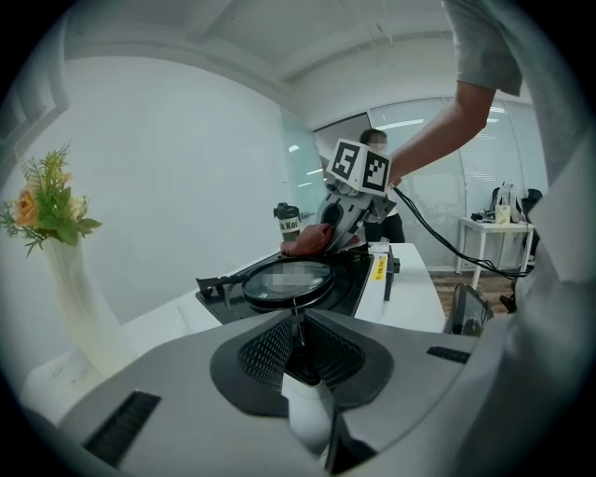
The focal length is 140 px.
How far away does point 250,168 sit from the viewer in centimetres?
110.3

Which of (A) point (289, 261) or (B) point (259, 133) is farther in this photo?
(B) point (259, 133)

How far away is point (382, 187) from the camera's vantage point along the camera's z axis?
0.623 feet

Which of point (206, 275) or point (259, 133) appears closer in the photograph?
point (206, 275)

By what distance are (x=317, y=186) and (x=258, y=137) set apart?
3.785 ft

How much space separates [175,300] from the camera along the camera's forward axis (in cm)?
32.3

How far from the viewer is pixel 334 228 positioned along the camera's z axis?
0.791ft

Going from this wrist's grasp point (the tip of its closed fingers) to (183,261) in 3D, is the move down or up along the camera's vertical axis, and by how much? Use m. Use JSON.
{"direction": "down", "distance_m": 0.070}

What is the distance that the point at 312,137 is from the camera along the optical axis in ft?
6.582

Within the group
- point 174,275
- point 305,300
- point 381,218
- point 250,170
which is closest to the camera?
point 305,300

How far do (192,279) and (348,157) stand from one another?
972 millimetres

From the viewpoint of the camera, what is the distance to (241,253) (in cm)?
104.4

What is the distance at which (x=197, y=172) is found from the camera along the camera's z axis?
0.750m

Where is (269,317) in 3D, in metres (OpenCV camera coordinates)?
(-0.020, 0.055, 0.091)

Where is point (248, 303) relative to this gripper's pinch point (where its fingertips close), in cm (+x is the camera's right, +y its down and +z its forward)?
(-6.5, 1.9, 4.0)

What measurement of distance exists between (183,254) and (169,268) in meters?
0.119

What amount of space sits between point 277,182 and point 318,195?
0.926 metres

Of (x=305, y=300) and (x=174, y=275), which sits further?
(x=174, y=275)

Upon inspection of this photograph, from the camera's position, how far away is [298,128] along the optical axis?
168.7 centimetres

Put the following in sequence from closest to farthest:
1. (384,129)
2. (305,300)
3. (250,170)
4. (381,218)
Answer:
1. (305,300)
2. (381,218)
3. (250,170)
4. (384,129)

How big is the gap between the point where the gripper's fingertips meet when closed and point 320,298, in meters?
0.041

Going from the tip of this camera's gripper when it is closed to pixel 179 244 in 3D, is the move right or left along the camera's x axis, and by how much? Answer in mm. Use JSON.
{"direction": "left", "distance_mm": 697}

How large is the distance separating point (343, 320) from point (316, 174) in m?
2.257

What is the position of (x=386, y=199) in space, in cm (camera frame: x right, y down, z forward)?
(14.8, -6.8, 20.8)

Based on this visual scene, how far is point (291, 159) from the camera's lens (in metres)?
1.570

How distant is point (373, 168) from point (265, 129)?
154.7 cm

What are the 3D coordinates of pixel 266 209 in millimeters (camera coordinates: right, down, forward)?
(-284, -289, 1260)
